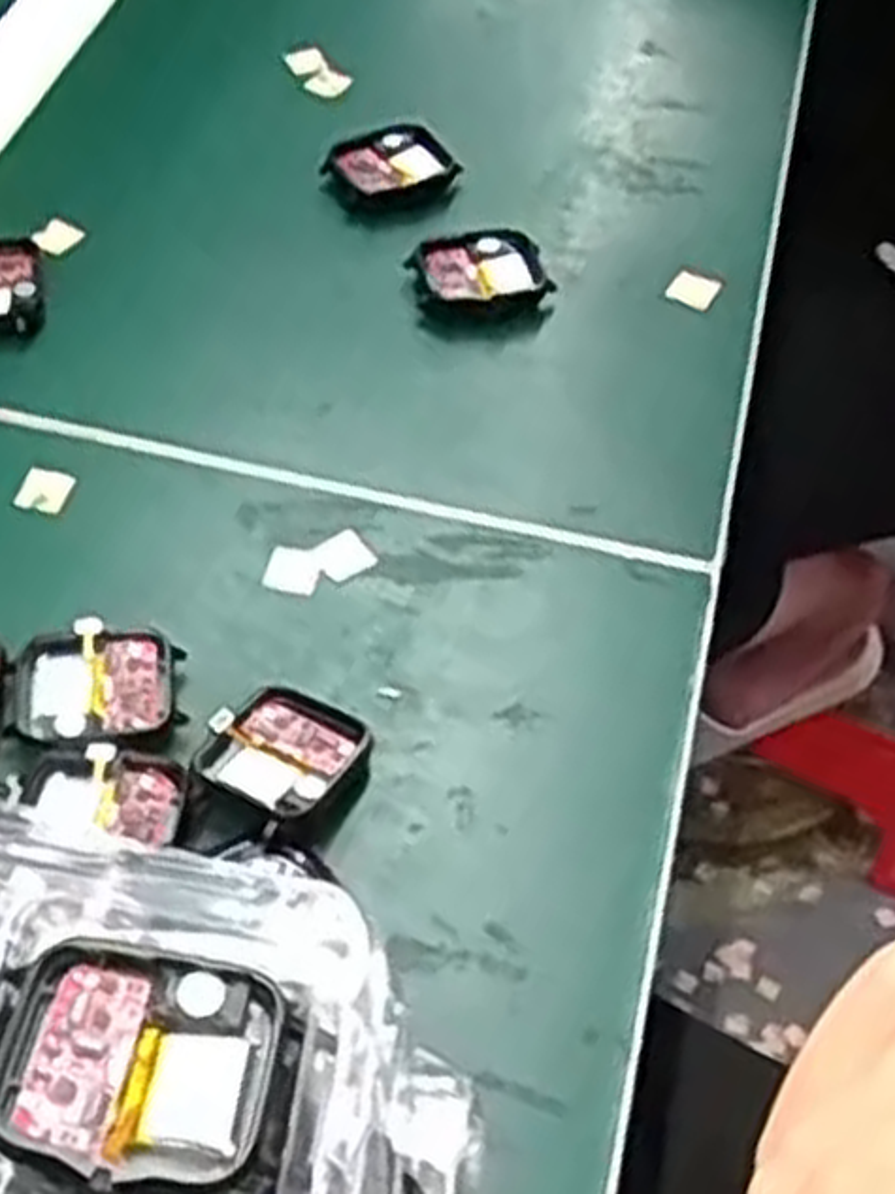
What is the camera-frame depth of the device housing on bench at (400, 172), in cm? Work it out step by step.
Opposite edges: (333, 188), (450, 152)
Real size parallel to the image plane ≈ 4.6 cm
Size in pixels = √((450 - 333)² + (188 - 152)²) = 122 px
Focal length ≈ 1450 px
Distance = focal length · real size / size in pixels = 1450 · 4.6 / 122 = 54.7 cm
